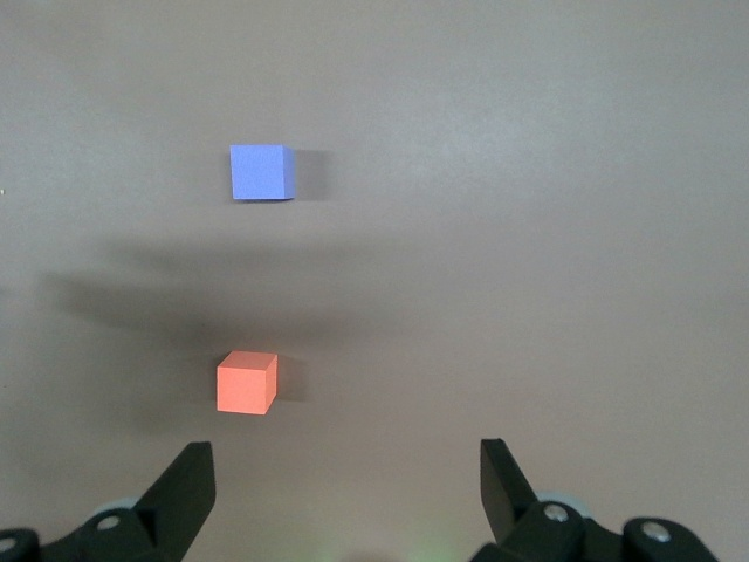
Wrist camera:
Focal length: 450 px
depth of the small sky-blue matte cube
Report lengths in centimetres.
About 50.6 centimeters.
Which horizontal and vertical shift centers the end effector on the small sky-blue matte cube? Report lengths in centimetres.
Left by 11.5 centimeters / up by 14.9 centimeters.
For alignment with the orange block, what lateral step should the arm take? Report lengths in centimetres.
Left by 14.9 centimeters.
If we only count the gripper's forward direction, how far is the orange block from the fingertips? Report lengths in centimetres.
About 39.1 centimeters.
